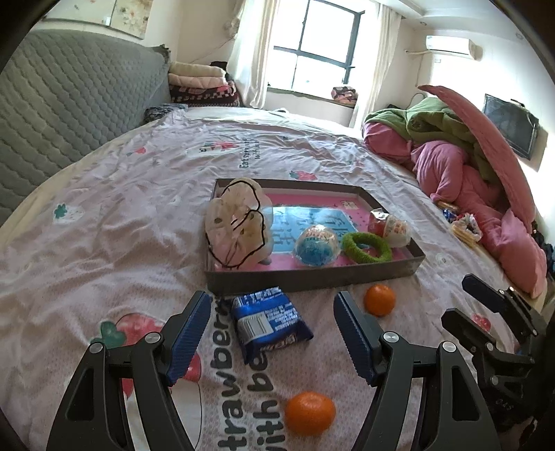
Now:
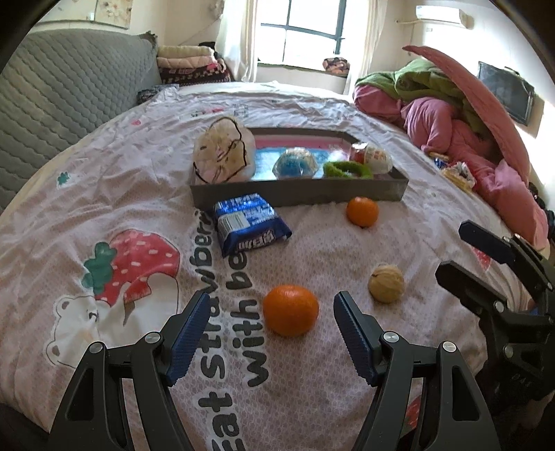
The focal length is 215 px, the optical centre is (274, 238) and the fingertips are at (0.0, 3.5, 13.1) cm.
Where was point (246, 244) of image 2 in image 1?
[267, 347]
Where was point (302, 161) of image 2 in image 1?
[327, 247]
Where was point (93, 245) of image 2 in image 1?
[99, 323]
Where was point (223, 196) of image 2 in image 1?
[241, 284]
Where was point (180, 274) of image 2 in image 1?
[202, 381]
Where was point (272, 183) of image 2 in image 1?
[293, 272]
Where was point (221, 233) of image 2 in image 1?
[241, 336]
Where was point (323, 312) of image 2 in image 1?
[337, 410]
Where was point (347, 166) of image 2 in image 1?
[365, 238]
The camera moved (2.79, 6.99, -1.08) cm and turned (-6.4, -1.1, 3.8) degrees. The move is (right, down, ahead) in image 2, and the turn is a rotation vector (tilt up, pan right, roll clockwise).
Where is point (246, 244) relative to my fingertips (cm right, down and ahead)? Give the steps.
In image 1: (267, 347)
Lens distortion: too large to triangulate
Depth ≈ 18.8 cm
Right of the camera = (x − centre x) × depth ÷ focal length = (246 − 274) × 18.8 ÷ 215 = -2.4 cm
Down from the camera = (y − centre y) × depth ÷ focal length = (244 − 238) × 18.8 ÷ 215 = 0.5 cm
Offset = (right, down, depth) − fingertips = (-2.4, 0.5, 18.8) − (0.0, 3.5, 13.1) = (-2.4, -3.0, 5.7) cm
Between the fingers? no
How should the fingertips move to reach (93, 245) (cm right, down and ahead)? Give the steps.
In image 1: (99, 323)
Lens distortion: too large to triangulate
Depth ≈ 16.9 cm
Right of the camera ≈ -19.3 cm
Down from the camera ≈ 0.8 cm
Offset = (right, down, depth) − fingertips = (-19.3, 0.8, 16.9) − (0.0, 3.5, 13.1) = (-19.3, -2.7, 3.8) cm
Between the fingers? no
